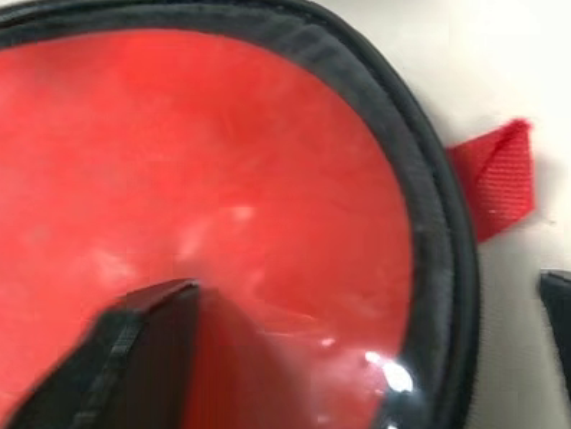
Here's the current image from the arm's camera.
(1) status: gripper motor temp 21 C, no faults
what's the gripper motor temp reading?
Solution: 21 C
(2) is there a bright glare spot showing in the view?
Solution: Yes, there is.
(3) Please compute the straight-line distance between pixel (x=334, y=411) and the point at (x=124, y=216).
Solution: My estimate is 0.059 m.
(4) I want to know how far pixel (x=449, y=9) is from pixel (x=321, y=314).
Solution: Just about 0.112 m.
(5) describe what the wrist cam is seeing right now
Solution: A close-up of a glossy red item with a rounded black border, resting on a pale surface. A small red fabric tab sticks out from its right side. Dark, blurry shapes, likely the gripper fingers, show at the lower left and right edge.
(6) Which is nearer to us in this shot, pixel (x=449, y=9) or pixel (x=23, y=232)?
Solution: Pixel (x=23, y=232), by the look of it.
